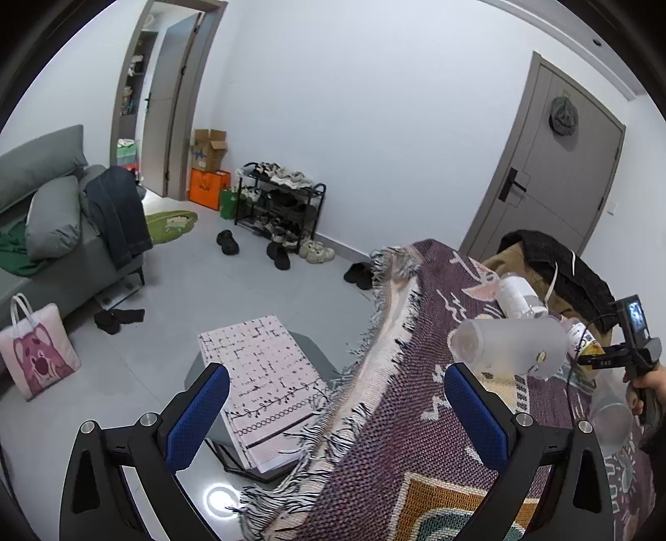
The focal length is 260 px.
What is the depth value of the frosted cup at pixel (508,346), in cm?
The depth is 22.9 cm.

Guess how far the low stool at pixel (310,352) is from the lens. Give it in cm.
Approximately 62.3 cm.

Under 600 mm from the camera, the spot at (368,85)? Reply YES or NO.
NO

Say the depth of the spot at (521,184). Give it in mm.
About 1211 mm.

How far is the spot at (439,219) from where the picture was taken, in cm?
I'd estimate 156.1 cm.

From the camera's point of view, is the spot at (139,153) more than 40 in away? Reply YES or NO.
YES

